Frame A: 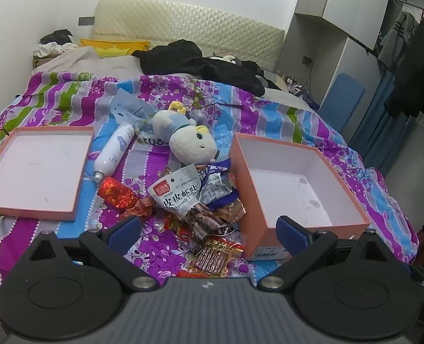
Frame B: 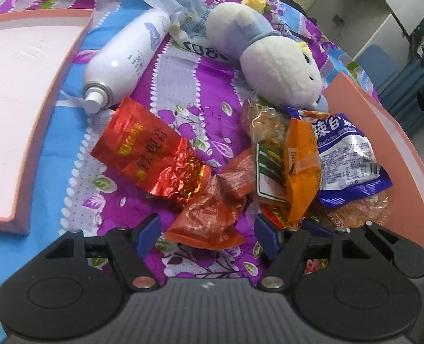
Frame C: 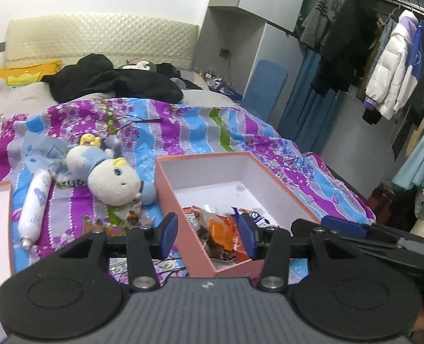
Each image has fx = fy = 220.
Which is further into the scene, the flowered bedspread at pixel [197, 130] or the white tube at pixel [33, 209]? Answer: the flowered bedspread
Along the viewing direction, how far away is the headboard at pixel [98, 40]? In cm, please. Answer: 140.8 centimeters
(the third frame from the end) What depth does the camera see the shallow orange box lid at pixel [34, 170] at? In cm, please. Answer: 44.7 centimeters
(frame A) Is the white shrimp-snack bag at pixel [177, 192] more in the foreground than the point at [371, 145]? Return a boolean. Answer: true
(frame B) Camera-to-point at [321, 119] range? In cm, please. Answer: 25.0 centimeters
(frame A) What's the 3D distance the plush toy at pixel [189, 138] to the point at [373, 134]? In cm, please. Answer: 237.7 centimeters
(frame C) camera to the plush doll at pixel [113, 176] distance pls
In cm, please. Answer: 46.5 centimeters
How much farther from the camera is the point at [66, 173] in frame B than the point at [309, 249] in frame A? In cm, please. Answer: 6.5 centimeters
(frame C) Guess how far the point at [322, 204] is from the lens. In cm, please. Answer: 74.5 centimeters
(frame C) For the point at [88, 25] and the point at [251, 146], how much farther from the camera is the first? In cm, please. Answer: 30.7 centimeters
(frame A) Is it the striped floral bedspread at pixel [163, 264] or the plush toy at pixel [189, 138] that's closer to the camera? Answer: the striped floral bedspread
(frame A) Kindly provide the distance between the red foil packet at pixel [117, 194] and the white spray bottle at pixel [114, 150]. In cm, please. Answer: 14.2 centimeters
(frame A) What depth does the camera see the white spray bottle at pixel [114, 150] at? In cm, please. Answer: 53.3 centimeters
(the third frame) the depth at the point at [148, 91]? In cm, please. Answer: 91.9 centimeters
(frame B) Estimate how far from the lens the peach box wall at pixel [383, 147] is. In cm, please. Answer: 23.0 centimeters
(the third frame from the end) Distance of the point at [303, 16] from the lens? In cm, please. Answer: 158.2 centimeters
